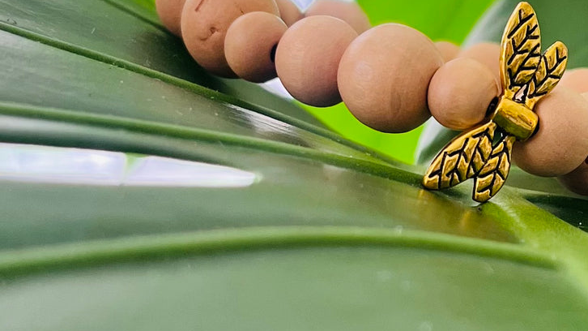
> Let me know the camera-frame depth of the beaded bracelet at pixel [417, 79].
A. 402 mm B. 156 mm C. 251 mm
B.
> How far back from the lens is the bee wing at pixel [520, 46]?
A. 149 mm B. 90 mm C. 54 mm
A.
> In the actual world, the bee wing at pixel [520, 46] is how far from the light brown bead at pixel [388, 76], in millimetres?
18 mm
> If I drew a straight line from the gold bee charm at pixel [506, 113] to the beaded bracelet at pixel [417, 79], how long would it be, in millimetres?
13 mm
